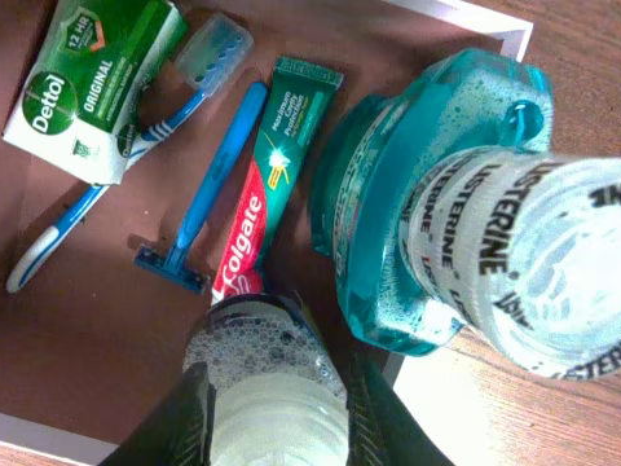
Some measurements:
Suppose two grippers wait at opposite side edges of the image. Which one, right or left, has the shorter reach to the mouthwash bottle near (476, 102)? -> Right.
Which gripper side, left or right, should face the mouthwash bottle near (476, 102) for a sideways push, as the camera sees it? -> Right.
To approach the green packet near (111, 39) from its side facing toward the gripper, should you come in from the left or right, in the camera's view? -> Right.
